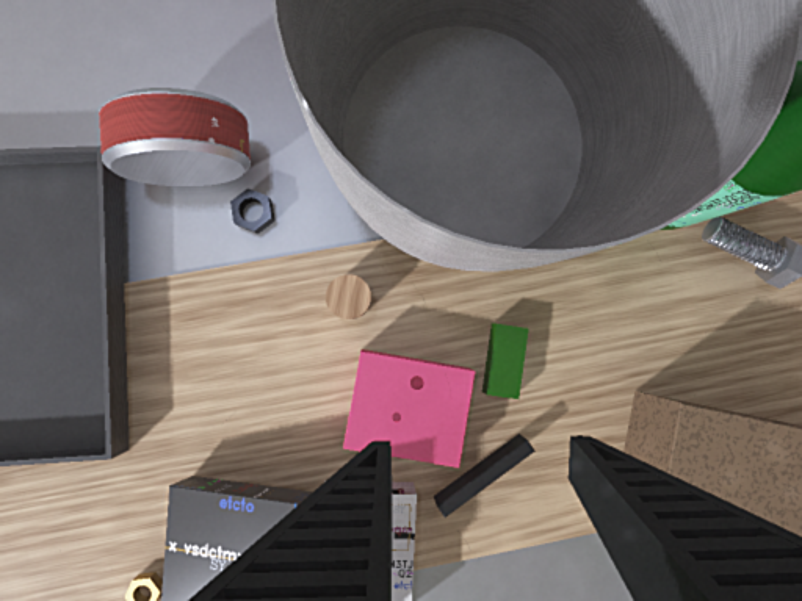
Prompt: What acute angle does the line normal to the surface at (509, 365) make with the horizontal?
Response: About 90°

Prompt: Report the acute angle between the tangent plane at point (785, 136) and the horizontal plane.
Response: About 60°

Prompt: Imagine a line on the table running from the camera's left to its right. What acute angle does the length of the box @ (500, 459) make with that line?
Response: About 35°

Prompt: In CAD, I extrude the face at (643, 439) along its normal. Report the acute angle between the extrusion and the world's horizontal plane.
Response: About 0°

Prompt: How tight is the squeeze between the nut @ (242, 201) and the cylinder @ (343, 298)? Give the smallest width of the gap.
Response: About 0.06 meters

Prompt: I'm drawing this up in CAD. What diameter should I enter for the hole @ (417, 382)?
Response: About 0.01 meters

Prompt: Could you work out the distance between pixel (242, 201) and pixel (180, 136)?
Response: About 0.07 meters

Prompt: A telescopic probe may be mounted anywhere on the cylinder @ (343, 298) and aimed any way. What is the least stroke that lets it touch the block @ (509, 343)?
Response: About 0.09 meters

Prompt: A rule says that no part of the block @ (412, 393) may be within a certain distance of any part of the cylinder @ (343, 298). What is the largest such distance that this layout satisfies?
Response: About 0.02 meters

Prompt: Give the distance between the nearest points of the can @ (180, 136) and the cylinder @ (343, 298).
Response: About 0.09 meters

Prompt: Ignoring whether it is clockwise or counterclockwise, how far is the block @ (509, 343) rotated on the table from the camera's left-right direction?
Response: About 81°

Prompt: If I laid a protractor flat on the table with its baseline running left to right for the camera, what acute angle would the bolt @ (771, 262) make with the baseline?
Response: About 25°

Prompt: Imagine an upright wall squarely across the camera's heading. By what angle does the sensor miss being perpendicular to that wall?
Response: About 4°

